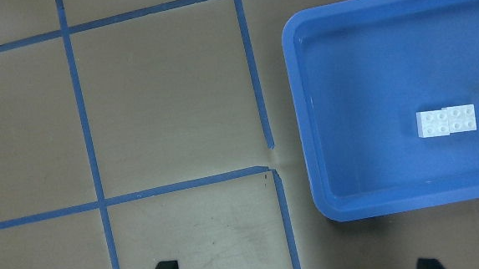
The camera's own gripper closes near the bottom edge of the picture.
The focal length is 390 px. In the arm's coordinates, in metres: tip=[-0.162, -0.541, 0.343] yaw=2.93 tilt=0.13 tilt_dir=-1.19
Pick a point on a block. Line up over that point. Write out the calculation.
Block: pixel (431, 123)
Spot straight below the gripper: (298, 168)
Error right in the image: about 0.164 m
Error up in the image: about 0.059 m
Image right, in the arm's axes = (cos(yaw), sin(yaw)) = (cos(2.93), sin(2.93)) = (-0.978, 0.210)
Image up, in the arm's axes = (-sin(yaw), cos(yaw)) = (-0.210, -0.978)
Move = error right * image right + error up * image up = 0.164 * (-0.978, 0.210) + 0.059 * (-0.210, -0.978) = (-0.173, -0.023) m
Target = tip + move = (-0.162, -0.541) + (-0.173, -0.023) = (-0.335, -0.564) m
Distance to move = sqrt((-0.173)^2 + (-0.023)^2) = 0.175 m
Lined up before the move (within 0.02 m)? 0.175 >= 0.02, so no
